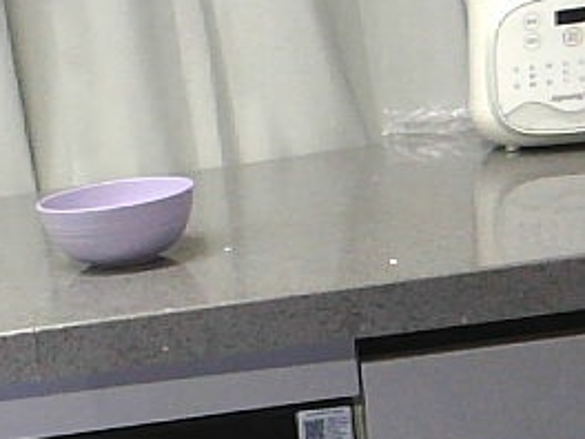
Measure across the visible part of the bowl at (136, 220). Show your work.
Real size: about 11.5 cm
Endpoints: (46, 227), (187, 217)
Apparent size = sqrt((187 - 46)^2 + (227 - 217)^2) = 141 px
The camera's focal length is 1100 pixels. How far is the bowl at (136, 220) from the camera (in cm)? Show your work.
Depth = focal length * real size / apparent size = 1100 * 11.5 / 141 = 89.7 cm
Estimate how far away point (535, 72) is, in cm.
111.5
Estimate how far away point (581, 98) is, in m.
1.111
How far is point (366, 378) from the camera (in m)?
0.791
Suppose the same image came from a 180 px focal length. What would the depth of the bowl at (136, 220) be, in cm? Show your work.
Depth = focal length * real size / apparent size = 180 * 11.5 / 141 = 14.7 cm
